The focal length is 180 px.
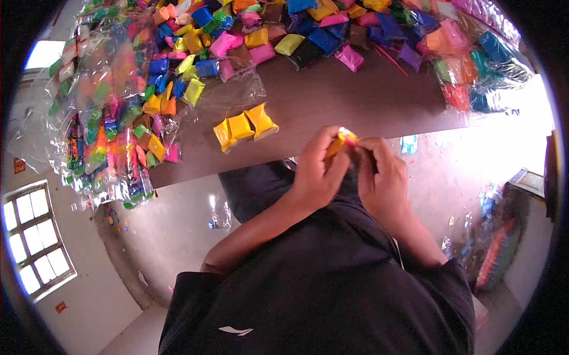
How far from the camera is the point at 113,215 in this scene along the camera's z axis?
1.72 m

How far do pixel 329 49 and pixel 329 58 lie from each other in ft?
0.06

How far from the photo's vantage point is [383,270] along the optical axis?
0.798 ft

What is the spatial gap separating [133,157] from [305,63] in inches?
21.12

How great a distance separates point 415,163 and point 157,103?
1.23 metres

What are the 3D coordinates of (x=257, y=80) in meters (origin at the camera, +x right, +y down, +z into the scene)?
(-0.045, -0.187, 0.318)

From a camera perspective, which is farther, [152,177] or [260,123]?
[152,177]

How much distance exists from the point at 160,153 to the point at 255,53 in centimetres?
36.0

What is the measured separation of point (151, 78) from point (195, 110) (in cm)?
17.4

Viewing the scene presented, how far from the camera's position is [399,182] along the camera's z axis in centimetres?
20.3

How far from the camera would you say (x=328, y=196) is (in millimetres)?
258

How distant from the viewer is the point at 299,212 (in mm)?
289

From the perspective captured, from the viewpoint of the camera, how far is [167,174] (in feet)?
1.51

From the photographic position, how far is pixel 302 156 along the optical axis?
262 millimetres

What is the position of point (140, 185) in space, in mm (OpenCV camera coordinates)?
(-441, 27, 445)

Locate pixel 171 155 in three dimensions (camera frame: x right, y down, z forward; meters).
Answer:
(-0.294, -0.056, 0.425)

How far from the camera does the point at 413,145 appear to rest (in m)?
0.85

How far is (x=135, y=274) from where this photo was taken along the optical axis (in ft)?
5.70

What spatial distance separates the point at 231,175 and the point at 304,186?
34.0 cm
